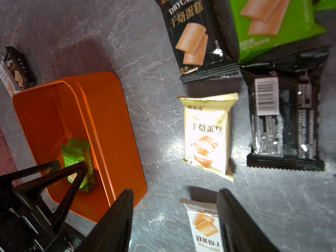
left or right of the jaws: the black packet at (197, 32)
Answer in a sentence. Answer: With the gripper as reference, the black packet at (197, 32) sits to the right.
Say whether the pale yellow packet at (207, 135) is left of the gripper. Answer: No
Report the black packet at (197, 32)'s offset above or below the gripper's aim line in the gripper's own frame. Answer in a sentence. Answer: According to the wrist camera, the black packet at (197, 32) sits relative to the claw's center line at 7.9 cm up.
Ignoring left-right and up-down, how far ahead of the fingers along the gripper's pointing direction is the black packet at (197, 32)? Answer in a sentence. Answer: To be level with the black packet at (197, 32), the gripper must still advance 8.2 cm.
